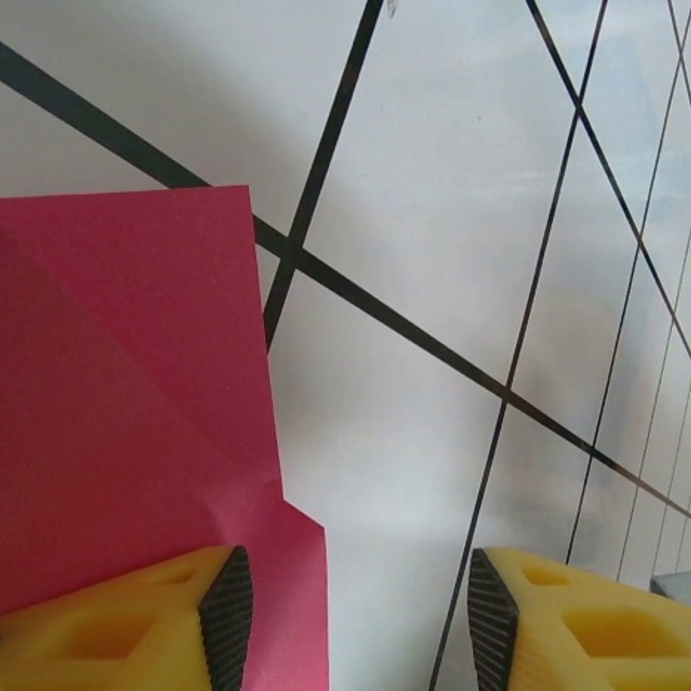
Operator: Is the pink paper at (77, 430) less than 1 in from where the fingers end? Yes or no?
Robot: No.
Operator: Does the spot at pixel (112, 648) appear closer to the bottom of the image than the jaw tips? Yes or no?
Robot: Yes.
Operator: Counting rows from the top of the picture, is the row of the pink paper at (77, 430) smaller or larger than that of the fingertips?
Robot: Smaller.
